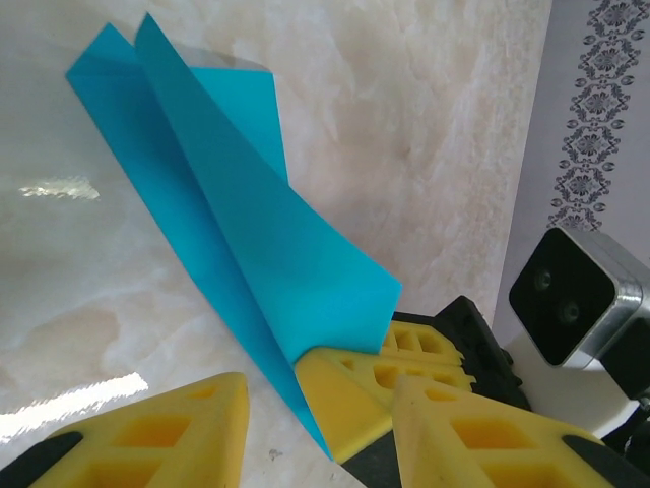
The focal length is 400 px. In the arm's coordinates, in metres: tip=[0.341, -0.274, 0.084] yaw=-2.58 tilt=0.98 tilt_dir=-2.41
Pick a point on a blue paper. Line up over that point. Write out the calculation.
Blue paper: at (306, 309)
Going straight down, the gripper lands at: (147, 314)
Gap right in the image ≈ 0.025 m
Gap up in the image ≈ 0.006 m
Image right, in the arm's axes = (cos(yaw), sin(yaw)) = (cos(-2.58), sin(-2.58)) = (-0.846, -0.533)
Image up, in the arm's axes = (-sin(yaw), cos(yaw)) = (0.533, -0.846)
Move = gap right × image right + gap up × image up = 0.025 × (-0.846, -0.533) + 0.006 × (0.533, -0.846) = (-0.018, -0.018) m
New position = tip + move = (0.341, -0.274) + (-0.018, -0.018) = (0.323, -0.292) m
Length of the move = √((-0.018)² + (-0.018)²) = 0.025 m
Lined up before the move (within 0.02 m)? 0.025 ≥ 0.02, so no
